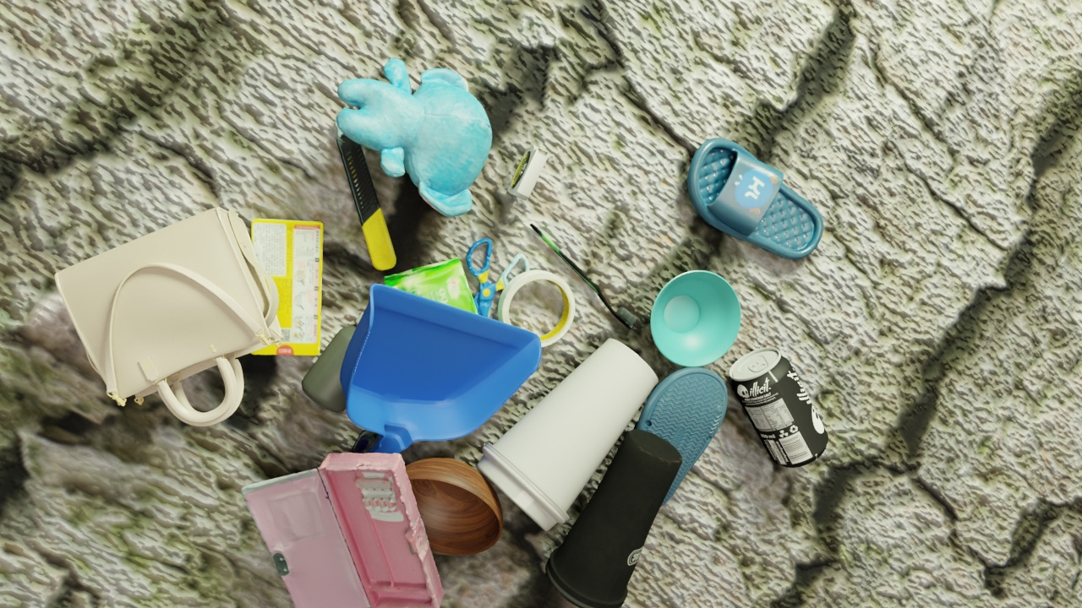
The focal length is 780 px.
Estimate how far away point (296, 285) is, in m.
0.858
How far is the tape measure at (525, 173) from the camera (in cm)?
89.8
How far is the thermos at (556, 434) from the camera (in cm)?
93.1
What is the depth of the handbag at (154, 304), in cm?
79.5
